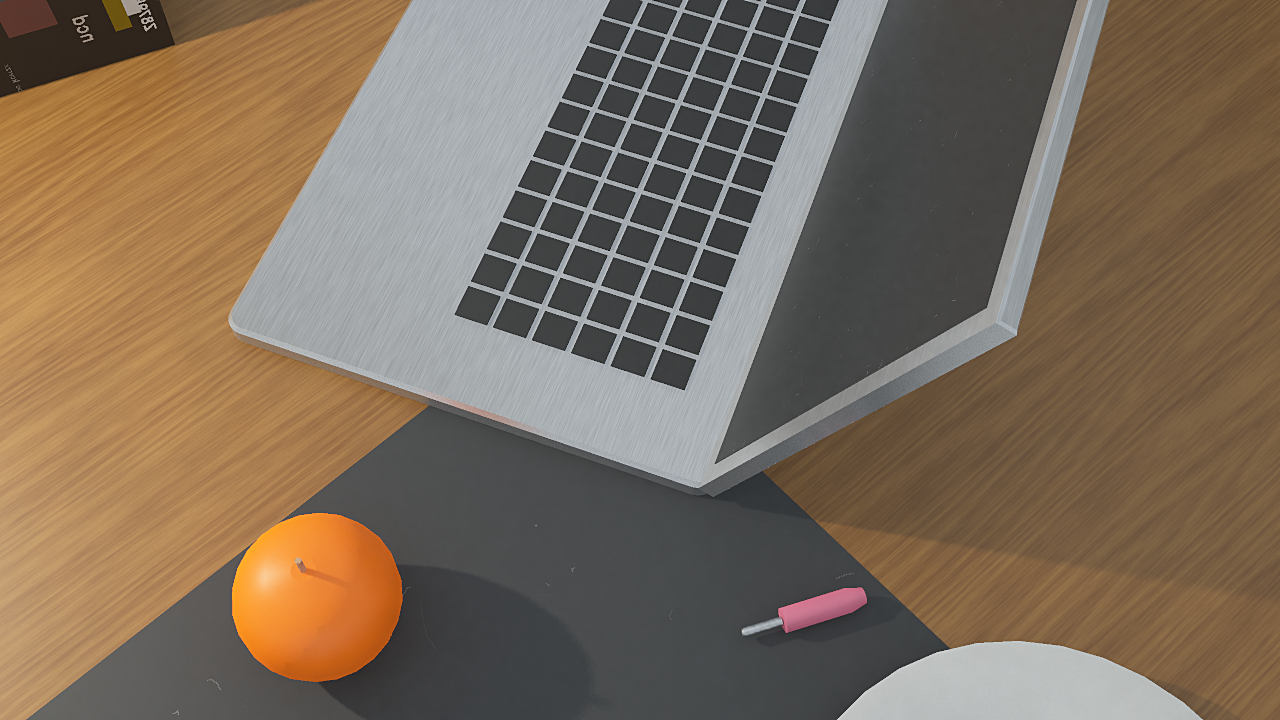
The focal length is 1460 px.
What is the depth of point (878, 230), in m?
0.579
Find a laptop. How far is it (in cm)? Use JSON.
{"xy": [679, 216], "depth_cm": 69.0}
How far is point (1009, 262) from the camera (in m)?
0.454
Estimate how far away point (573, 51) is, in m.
0.738
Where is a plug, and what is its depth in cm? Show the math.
Location: (812, 611)
Opposite edges: (741, 633), (865, 595)
Apparent size = √((865 − 741)² + (633 − 595)²) = 130 px
True size ≈ 5.4 cm
Depth = focal length × true size / apparent size = 1460 × 5.4 / 130 = 60.6 cm
